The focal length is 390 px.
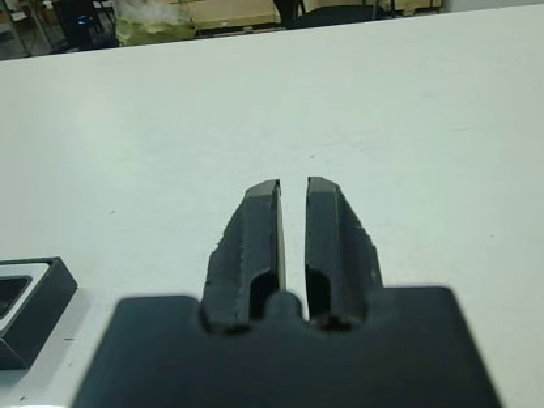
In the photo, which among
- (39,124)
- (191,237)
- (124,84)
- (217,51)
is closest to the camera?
(191,237)

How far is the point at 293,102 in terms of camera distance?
37.8 centimetres

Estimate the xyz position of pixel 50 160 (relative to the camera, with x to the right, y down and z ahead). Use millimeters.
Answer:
(-192, -38, 348)

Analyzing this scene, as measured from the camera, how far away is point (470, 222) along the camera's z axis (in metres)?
0.206

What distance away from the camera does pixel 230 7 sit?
9.026ft

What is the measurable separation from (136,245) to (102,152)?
14.8 centimetres

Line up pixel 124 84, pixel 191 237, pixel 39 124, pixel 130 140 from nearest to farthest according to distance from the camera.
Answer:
1. pixel 191 237
2. pixel 130 140
3. pixel 39 124
4. pixel 124 84

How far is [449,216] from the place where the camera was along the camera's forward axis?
0.213 metres

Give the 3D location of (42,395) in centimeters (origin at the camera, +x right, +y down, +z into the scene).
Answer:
(-9.3, 7.8, 16.3)

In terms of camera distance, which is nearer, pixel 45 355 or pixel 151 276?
pixel 45 355

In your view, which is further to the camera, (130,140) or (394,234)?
(130,140)

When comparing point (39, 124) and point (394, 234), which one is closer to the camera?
point (394, 234)

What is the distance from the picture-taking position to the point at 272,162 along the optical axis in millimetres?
291

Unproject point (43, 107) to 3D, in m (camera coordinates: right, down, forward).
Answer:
(-0.265, -0.112, 0.468)

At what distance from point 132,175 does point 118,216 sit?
0.052 meters

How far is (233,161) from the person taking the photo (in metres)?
0.300

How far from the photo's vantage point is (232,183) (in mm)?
276

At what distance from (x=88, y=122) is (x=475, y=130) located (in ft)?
1.199

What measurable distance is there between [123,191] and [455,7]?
2.922 m

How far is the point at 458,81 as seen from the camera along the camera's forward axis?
1.196 feet

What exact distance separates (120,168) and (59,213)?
60 mm

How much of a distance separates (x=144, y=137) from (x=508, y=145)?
0.974 feet

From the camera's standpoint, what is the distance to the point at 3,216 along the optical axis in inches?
11.17
